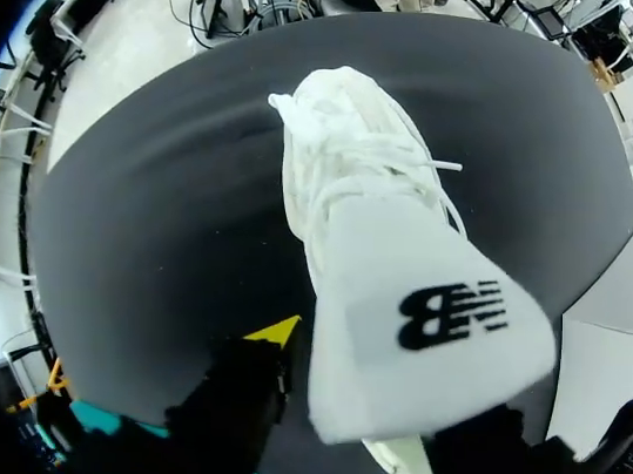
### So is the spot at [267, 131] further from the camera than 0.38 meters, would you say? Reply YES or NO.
NO

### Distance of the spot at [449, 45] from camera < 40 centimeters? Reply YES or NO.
YES

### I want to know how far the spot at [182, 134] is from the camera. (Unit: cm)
about 19 centimeters

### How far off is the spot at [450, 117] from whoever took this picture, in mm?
about 183 millimeters

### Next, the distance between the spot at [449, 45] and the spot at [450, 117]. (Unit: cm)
about 11 centimeters

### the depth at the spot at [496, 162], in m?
about 0.18 meters

